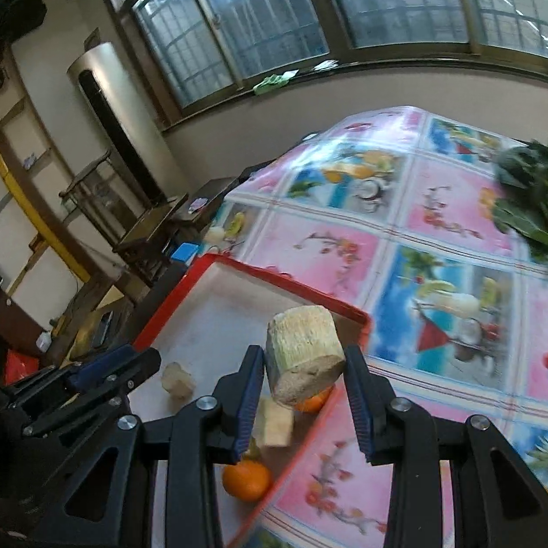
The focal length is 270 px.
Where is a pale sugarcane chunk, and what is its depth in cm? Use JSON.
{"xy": [303, 348], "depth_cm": 10.1}
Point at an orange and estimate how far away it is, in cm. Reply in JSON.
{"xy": [247, 480], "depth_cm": 13.1}
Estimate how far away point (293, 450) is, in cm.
16.3
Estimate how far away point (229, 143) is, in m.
1.348
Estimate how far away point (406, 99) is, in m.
0.810
